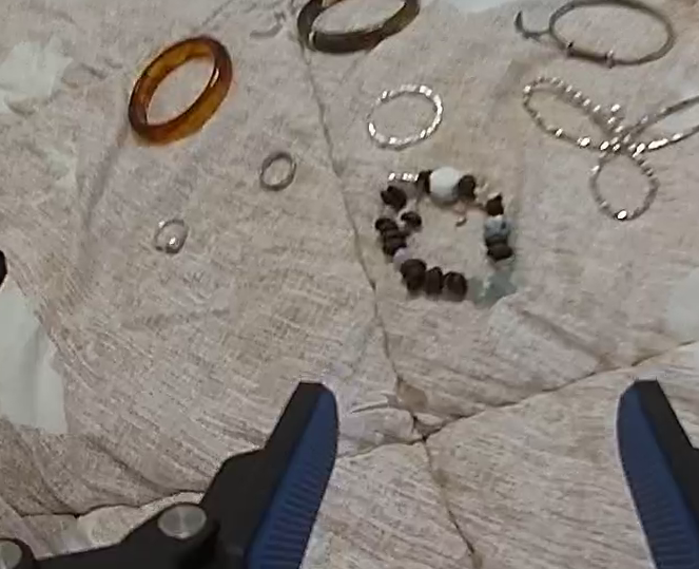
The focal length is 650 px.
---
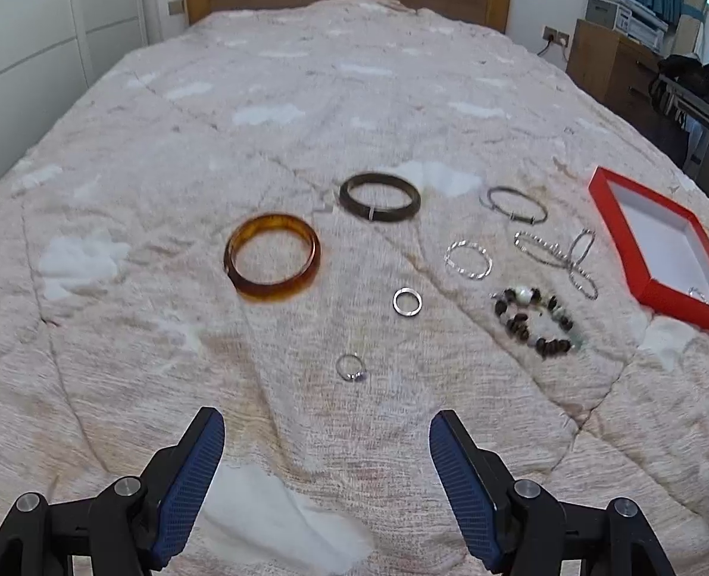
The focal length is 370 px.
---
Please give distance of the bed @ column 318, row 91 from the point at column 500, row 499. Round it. 62 cm
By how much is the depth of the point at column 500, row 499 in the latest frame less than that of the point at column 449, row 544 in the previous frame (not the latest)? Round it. 14 cm
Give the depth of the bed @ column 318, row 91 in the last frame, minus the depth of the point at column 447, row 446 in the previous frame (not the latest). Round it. 33 cm
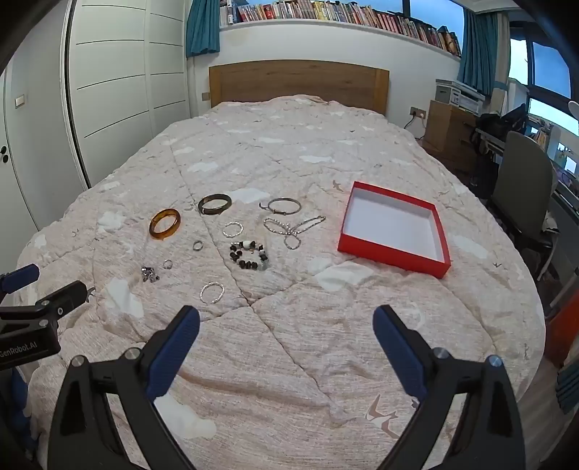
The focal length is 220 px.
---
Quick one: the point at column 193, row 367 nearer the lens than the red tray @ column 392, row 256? Yes
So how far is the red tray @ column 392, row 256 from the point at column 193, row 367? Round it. 33 cm
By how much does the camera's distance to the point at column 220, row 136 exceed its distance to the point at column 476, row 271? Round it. 61 cm
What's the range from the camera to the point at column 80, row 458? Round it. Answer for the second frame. 16 cm
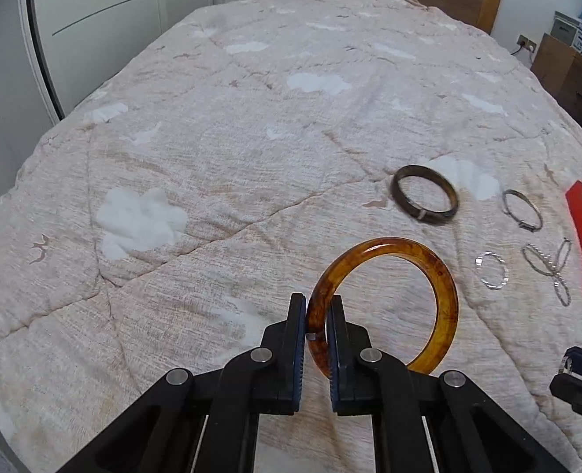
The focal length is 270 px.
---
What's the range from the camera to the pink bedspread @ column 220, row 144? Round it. 28 cm
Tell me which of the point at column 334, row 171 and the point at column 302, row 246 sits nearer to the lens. The point at column 302, row 246
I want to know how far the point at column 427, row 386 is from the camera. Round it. 6 cm
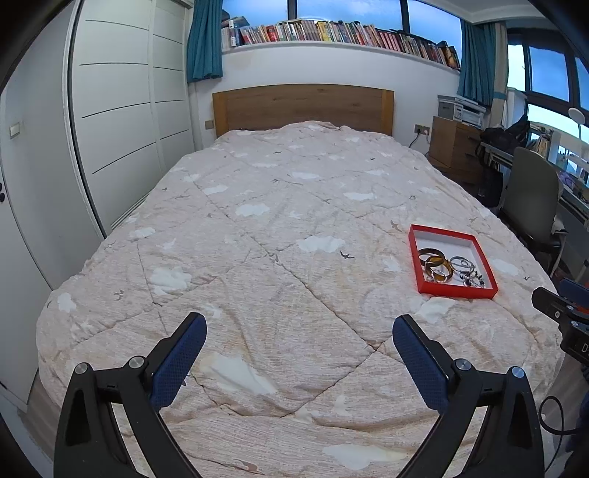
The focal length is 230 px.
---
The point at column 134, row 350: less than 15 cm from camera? No
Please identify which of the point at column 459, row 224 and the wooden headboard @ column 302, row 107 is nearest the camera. The point at column 459, row 224
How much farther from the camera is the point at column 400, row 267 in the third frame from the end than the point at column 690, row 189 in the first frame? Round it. 9 cm
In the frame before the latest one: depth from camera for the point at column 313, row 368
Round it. 17 cm
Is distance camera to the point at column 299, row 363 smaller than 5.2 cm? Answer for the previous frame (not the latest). No
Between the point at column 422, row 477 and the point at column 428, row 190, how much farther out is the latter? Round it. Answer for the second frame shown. 17 cm
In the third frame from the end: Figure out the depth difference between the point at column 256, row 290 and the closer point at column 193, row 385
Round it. 11 cm
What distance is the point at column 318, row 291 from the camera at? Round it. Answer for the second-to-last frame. 11 cm
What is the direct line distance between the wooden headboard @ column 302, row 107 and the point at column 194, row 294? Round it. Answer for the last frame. 179 cm
